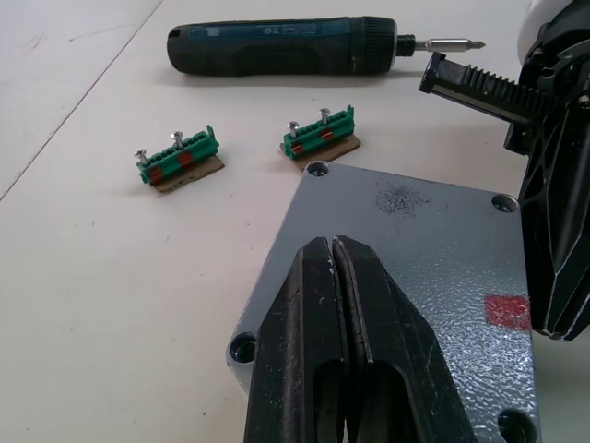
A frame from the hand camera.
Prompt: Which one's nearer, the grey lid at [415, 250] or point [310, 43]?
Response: The grey lid at [415, 250]

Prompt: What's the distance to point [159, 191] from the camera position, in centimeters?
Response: Approximately 20.6 centimeters

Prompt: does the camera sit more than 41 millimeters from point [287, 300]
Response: Yes

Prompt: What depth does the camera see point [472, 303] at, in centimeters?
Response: Approximately 9.5 centimeters

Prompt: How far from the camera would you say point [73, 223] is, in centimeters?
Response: Approximately 19.9 centimeters

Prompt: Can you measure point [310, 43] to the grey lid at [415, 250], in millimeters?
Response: Approximately 202 millimeters

